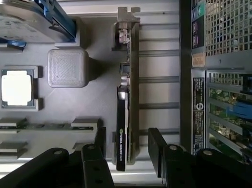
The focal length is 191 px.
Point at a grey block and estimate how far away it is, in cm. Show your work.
Position in the image: (67, 67)
Endpoints: (47, 68), (88, 68)
Apparent size = 88 - 47 = 41 px
Physical size: about 3.0 cm
Depth = focal length * physical size / apparent size = 191 * 3.0 / 41 = 14.0 cm
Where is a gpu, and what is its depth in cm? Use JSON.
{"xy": [128, 142], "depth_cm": 20.6}
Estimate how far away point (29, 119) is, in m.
0.28
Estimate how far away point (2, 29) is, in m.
0.20
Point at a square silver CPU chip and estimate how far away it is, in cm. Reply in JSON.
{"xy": [16, 89], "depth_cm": 26.5}
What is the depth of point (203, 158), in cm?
10.1
